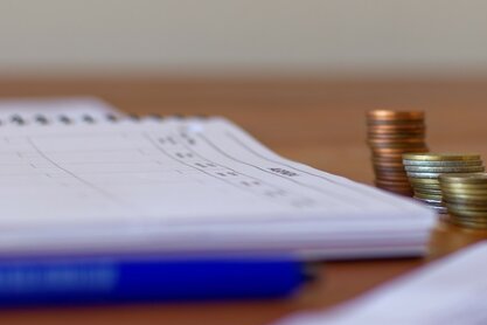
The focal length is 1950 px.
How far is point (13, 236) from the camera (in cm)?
47.1
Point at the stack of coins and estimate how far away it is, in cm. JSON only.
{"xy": [394, 145], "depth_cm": 63.4}
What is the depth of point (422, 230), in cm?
50.7
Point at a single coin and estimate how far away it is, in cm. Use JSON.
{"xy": [442, 157], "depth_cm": 58.4}
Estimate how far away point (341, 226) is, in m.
0.500
